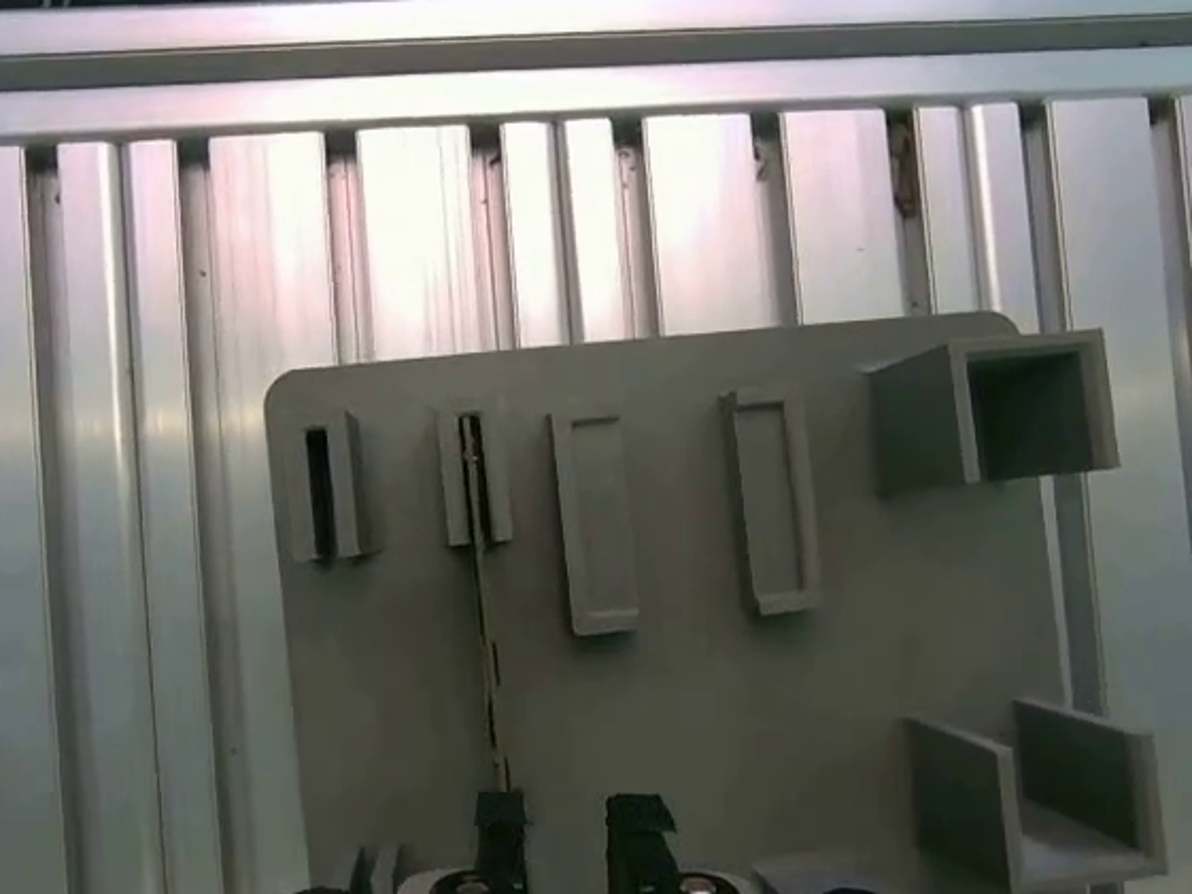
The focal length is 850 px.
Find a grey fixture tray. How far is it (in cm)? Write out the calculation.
Pixel: (736, 593)
Opposite edges: (295, 704), (1055, 639)
Size in the image = √((1055 - 295)² + (704 - 639)²) = 763 px
True size ≈ 20.5 cm
Distance = focal length × true size / size in the image = 850 × 20.5 / 763 = 22.8 cm
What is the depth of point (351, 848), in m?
0.215
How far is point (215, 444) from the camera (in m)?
0.226
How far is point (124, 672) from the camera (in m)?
0.221
